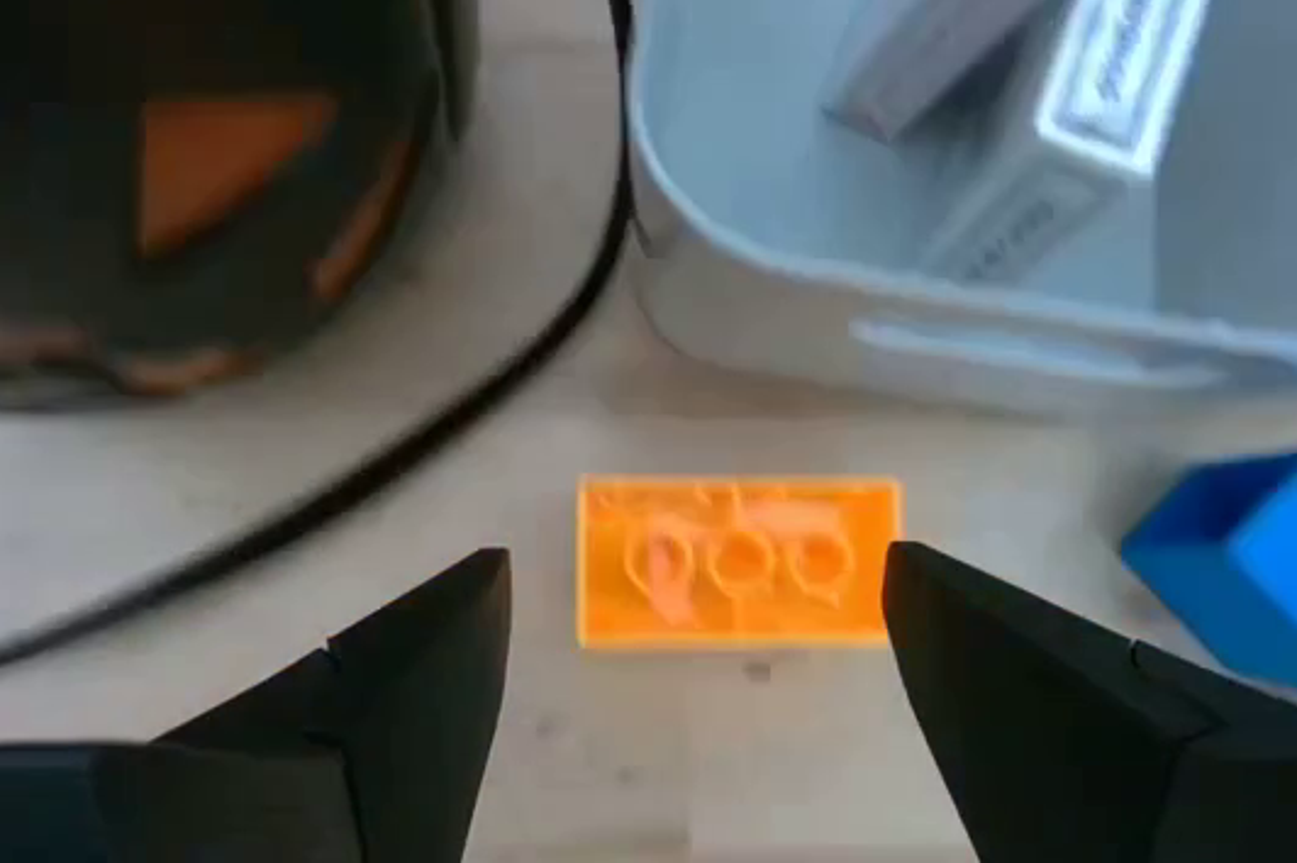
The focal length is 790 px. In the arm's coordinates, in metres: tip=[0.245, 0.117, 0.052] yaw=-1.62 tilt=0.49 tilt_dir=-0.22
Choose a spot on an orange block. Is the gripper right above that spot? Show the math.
Orange block: at (737, 564)
Going straight down, the gripper lands at: (652, 561)
Gap right in the image ~ 0.018 m
Gap up in the image ~ 0.000 m
Image right, in the arm's axes = (cos(yaw), sin(yaw)) = (cos(-1.62), sin(-1.62)) = (-0.049, -0.999)
Image up, in the arm's axes = (-sin(yaw), cos(yaw)) = (0.999, -0.049)
Move = gap right * image right + gap up * image up = 0.018 * (-0.049, -0.999) + 0.000 * (0.999, -0.049) = (-0.001, -0.018) m
New position = tip + move = (0.245, 0.117) + (-0.001, -0.018) = (0.244, 0.099) m
Length of the move = sqrt((-0.001)**2 + (-0.018)**2) = 0.018 m
Lined up (within 0.02 m)? 0.018 < 0.02, so yes
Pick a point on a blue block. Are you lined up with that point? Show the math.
Blue block: at (1273, 566)
Going straight down, the gripper lands at: (652, 561)
Gap right in the image ~ 0.118 m
Gap up in the image ~ -0.001 m
Image right, in the arm's axes = (cos(yaw), sin(yaw)) = (cos(-1.62), sin(-1.62)) = (-0.049, -0.999)
Image up, in the arm's axes = (-sin(yaw), cos(yaw)) = (0.999, -0.049)
Move = gap right * image right + gap up * image up = 0.118 * (-0.049, -0.999) + (-0.001) * (0.999, -0.049) = (-0.007, -0.118) m
New position = tip + move = (0.245, 0.117) + (-0.007, -0.118) = (0.238, -0.001) m
Length of the move = sqrt((-0.007)**2 + (-0.118)**2) = 0.118 m
Lined up (within 0.02 m)? 0.118 >= 0.02, so no
